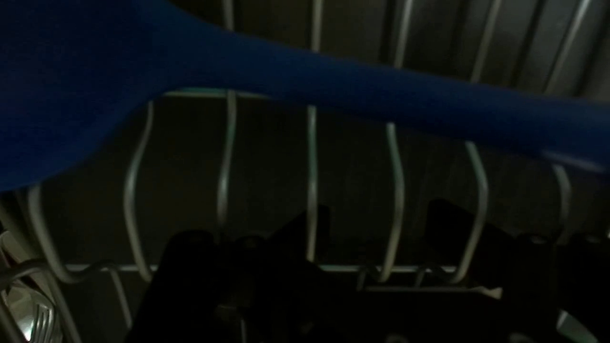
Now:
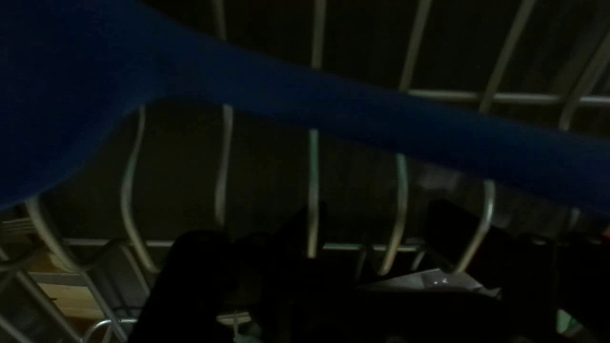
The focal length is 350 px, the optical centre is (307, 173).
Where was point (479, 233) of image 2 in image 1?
on the gripper
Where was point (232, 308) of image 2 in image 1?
on the gripper
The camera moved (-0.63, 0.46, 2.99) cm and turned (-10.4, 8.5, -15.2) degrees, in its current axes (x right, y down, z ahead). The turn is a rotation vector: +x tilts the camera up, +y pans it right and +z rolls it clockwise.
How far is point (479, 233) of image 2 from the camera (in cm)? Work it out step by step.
Same point in image 1: it moves with the camera, so can't triangulate
Estimated depth ≈ 12.3 cm
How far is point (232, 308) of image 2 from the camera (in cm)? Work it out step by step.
Same point in image 1: it moves with the camera, so can't triangulate
Estimated depth ≈ 9.6 cm
